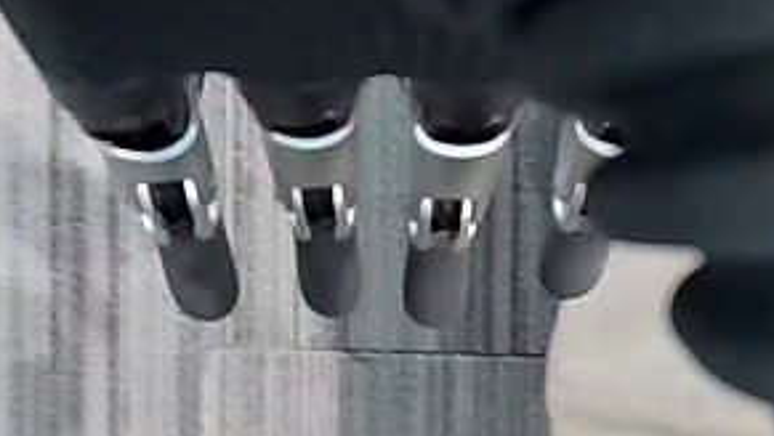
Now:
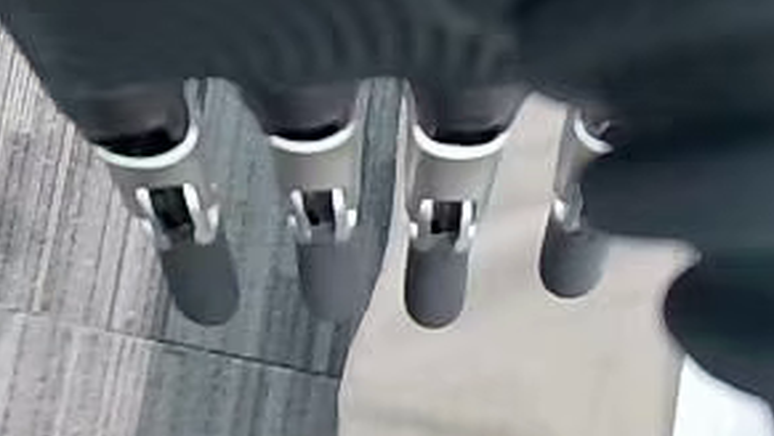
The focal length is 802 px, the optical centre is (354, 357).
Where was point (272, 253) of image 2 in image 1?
hidden
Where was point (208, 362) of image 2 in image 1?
[394, 363]
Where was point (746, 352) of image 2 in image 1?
on the gripper
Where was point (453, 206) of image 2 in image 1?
on the gripper
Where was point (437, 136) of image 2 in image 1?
on the gripper
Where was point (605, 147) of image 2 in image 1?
on the gripper
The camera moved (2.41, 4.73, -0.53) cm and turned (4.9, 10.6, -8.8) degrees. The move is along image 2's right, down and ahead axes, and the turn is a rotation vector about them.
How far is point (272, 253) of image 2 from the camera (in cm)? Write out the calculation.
Same point in image 1: hidden, so can't triangulate
Estimated depth: about 61.2 cm
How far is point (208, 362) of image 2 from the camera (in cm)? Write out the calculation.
Same point in image 1: (394, 363)
Lens distortion: small
With the camera's turn undone = (394, 363) rotated by (-4.9, -10.6, 8.8) degrees = (239, 427)
Shift in y = 427 - 362 = 65 px
Pixels from centre = 427 - 357 = 70 px
Depth = (focal length * move down - pixels from centre * move ahead) / shift = (802 * 4.73 - 70 * (-0.53)) / 65 = (3793.46 - (-37.1)) / 65 = 3830.56 / 65 = 58.9 cm
